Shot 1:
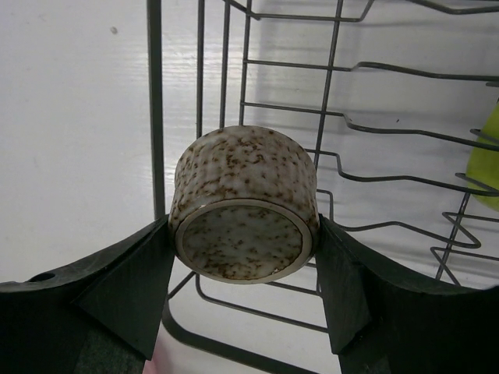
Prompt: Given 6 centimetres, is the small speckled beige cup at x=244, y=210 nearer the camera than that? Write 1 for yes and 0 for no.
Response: 0

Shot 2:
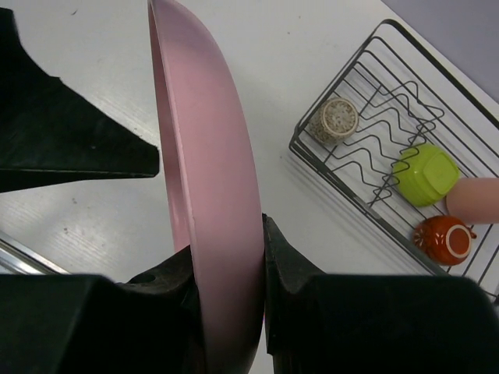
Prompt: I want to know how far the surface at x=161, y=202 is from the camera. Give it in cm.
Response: 45.8 centimetres

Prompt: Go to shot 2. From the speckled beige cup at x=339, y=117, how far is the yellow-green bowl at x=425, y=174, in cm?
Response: 16.9 centimetres

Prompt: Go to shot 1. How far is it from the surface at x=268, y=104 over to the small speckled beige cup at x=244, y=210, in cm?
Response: 15.2 centimetres

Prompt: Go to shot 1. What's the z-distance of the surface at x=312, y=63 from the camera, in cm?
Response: 23.0 centimetres

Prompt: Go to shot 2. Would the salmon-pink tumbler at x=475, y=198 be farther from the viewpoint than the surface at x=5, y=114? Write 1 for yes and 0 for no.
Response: 1

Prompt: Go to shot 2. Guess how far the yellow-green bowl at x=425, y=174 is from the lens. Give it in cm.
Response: 49.1 centimetres

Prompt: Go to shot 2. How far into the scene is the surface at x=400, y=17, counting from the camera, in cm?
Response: 59.6 centimetres

